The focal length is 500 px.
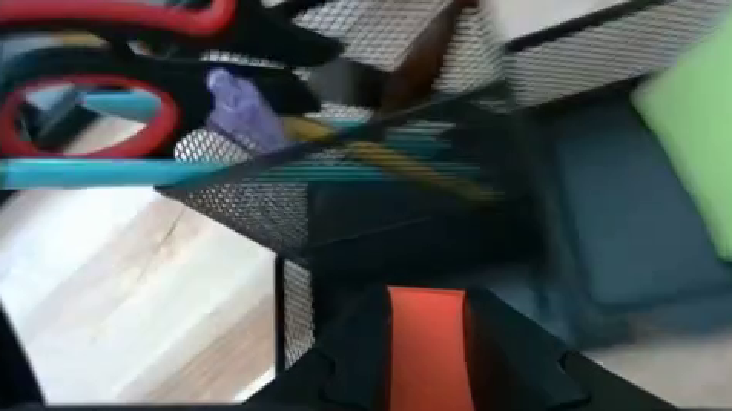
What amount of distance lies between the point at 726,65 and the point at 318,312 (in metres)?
0.18

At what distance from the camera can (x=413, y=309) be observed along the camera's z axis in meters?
0.10

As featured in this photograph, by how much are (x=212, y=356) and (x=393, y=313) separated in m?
0.17

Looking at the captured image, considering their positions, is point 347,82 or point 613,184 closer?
point 347,82

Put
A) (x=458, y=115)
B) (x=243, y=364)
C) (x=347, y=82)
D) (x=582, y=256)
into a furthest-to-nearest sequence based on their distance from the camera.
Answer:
1. (x=243, y=364)
2. (x=582, y=256)
3. (x=347, y=82)
4. (x=458, y=115)

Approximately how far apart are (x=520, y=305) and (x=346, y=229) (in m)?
0.07

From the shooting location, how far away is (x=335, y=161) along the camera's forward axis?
14.4 cm

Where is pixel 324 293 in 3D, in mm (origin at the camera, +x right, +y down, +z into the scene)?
(-18, 38, 214)

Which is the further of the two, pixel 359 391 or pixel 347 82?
pixel 347 82

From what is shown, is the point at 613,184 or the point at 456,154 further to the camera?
the point at 613,184

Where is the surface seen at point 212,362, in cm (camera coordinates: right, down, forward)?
(-7.3, 7.5, 23.5)

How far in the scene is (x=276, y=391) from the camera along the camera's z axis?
0.06 m

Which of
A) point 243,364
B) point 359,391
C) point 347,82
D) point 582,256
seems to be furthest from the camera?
point 243,364

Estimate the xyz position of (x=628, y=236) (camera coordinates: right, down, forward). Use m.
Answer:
(0.098, 0.012, 0.181)

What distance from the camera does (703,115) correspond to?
170 mm

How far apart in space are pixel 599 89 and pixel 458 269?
0.09 metres

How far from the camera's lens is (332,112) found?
0.532 ft

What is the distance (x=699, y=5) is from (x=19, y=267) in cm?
38.6

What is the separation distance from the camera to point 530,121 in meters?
0.21

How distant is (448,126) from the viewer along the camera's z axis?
0.450 ft

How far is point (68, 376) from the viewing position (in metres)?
0.27

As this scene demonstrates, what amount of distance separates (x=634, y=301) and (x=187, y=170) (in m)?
0.15

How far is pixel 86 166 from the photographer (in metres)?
0.13
